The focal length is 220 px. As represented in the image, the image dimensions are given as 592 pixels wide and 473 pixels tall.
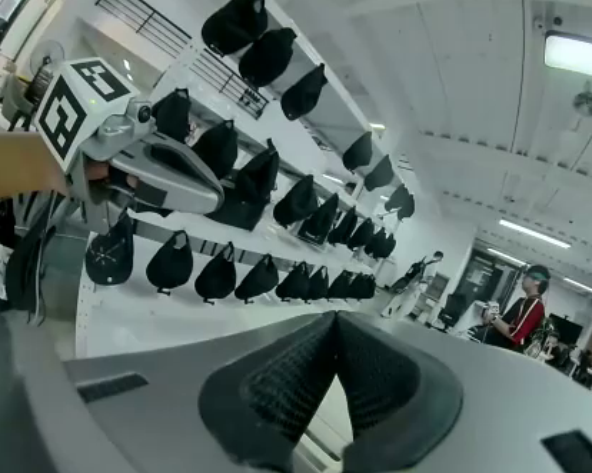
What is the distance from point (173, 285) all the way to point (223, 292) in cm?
20.7

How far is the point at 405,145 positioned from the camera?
95.67 inches

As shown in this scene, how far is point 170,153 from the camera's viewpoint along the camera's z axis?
0.679ft

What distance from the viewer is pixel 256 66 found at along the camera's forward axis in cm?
63.1

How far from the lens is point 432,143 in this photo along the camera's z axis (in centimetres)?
239.6

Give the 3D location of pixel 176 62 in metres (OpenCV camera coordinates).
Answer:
(-0.390, -0.505, 0.513)

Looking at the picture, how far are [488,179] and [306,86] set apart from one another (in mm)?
3349

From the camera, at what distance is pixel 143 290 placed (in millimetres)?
843

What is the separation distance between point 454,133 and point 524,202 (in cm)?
183.8

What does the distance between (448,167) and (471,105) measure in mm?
1630

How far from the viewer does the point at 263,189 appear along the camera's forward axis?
2.746 feet

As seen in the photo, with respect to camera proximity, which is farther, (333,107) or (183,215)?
(333,107)

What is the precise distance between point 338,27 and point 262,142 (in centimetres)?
148.4

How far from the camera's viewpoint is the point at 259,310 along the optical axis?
1206 millimetres

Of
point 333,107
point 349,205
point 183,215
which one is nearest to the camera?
point 183,215

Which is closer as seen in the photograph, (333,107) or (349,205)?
(333,107)

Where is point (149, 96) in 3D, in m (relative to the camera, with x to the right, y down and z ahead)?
(-0.453, -0.389, 0.520)

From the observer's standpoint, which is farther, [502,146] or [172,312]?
[502,146]

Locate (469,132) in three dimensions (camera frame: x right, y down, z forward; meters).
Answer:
(2.005, -1.202, 1.836)

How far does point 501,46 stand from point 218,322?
96.66 inches

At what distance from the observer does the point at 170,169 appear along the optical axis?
7.70 inches

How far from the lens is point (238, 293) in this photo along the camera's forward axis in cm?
104.6

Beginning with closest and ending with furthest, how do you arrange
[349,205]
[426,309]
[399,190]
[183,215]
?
[183,215], [349,205], [399,190], [426,309]
